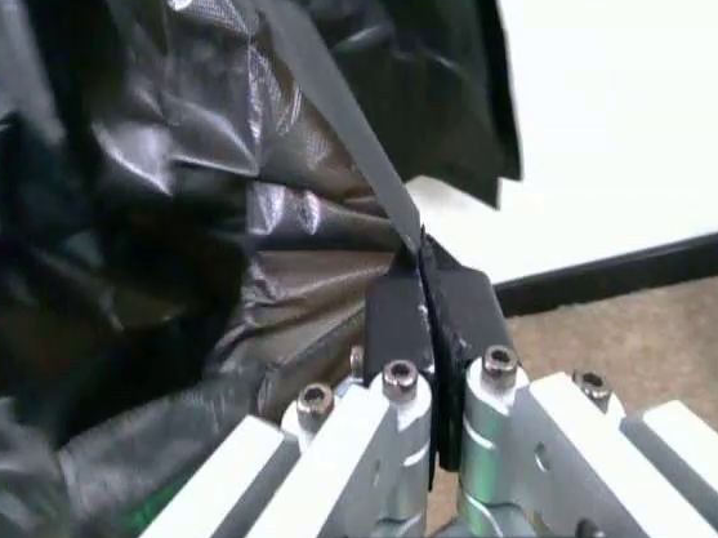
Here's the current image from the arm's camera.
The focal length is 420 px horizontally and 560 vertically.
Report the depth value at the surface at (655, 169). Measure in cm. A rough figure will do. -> Looks like 47 centimetres.
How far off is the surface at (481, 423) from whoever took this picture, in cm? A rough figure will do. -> Estimated at 9 centimetres.
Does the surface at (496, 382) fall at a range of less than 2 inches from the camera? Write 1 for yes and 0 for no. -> 0
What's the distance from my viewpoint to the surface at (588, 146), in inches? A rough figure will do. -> That's 18 inches.
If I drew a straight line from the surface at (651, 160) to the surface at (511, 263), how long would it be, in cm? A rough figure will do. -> I'd say 19 centimetres.
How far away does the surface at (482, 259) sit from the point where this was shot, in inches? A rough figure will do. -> Somewhere near 22 inches.
